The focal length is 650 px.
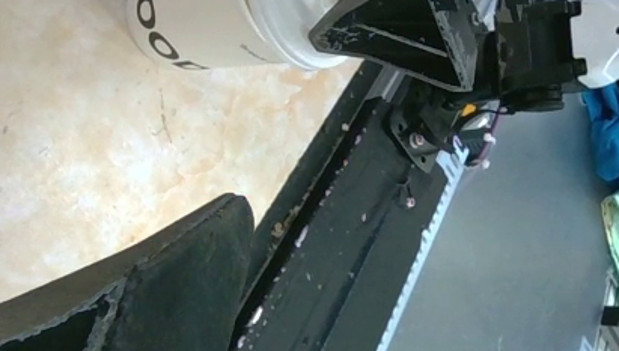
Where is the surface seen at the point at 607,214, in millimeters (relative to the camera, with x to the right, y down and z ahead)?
(419, 58, 865)

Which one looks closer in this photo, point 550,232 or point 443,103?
point 443,103

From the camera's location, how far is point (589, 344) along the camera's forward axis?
0.80 meters

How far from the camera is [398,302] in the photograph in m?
0.54

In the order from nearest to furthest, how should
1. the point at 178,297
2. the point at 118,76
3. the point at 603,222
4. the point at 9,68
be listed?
the point at 178,297, the point at 9,68, the point at 118,76, the point at 603,222

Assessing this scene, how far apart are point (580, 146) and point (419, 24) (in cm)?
65.3

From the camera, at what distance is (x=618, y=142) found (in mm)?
820

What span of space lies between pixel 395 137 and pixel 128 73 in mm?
233

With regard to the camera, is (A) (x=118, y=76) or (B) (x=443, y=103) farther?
(B) (x=443, y=103)

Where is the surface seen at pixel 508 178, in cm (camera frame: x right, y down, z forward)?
(21.5, 0.4, 68.1)

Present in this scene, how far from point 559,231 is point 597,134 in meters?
0.18

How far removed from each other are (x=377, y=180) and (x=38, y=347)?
461 millimetres

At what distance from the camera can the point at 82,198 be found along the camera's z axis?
0.37 metres

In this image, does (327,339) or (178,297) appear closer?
(178,297)

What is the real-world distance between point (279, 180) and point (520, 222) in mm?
347

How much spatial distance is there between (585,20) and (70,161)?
36.5 centimetres

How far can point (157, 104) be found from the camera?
0.40 meters

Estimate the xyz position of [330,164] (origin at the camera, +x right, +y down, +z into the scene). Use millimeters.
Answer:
(18, -8, 500)

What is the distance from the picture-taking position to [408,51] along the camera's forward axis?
273 millimetres

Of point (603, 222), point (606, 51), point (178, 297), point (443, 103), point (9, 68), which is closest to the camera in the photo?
point (178, 297)

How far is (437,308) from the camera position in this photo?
1.884 feet

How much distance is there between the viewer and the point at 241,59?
345mm

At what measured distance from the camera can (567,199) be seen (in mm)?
789
